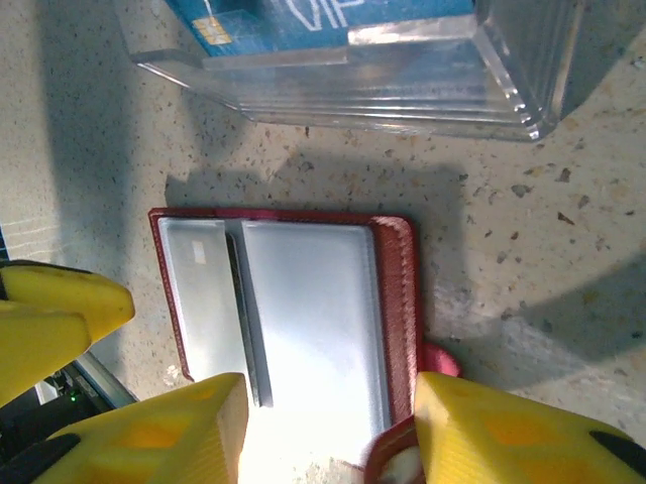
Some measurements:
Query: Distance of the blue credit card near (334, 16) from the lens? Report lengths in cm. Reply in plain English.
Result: Seen from the camera, the blue credit card near (334, 16) lies at a depth of 8.6 centimetres.
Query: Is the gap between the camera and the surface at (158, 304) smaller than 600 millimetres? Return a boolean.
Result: True
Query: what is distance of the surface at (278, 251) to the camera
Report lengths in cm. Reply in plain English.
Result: The surface at (278, 251) has a depth from the camera of 14.8 centimetres.
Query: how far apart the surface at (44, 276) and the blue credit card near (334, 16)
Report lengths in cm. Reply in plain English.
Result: The surface at (44, 276) and the blue credit card near (334, 16) are 18.3 centimetres apart.
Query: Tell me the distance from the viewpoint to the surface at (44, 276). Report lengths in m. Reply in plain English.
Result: The z-distance from the camera to the surface at (44, 276) is 0.189 metres.
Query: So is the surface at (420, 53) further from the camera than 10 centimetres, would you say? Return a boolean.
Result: False
